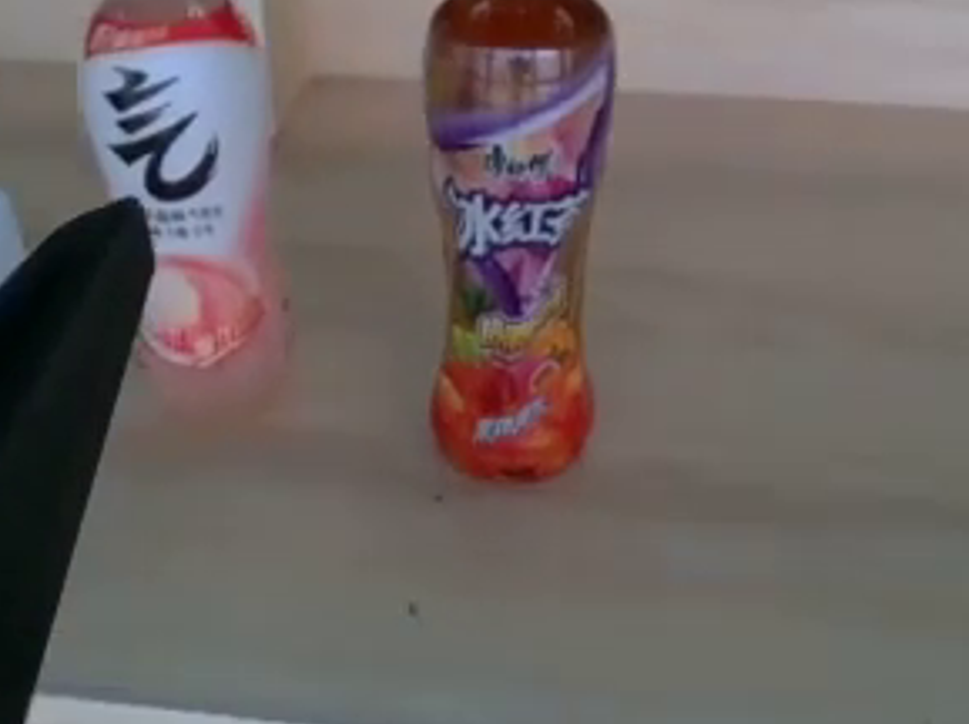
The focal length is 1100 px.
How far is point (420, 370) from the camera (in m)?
0.43
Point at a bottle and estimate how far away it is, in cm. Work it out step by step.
Position in the image: (518, 41)
Endpoints: (434, 184), (595, 184)
Size in the image = 595 − 434 = 161 px
Actual size ≈ 4.2 cm
Depth = focal length × actual size / size in the image = 1100 × 4.2 / 161 = 28.7 cm
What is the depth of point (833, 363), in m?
0.45
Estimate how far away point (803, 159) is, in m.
0.58
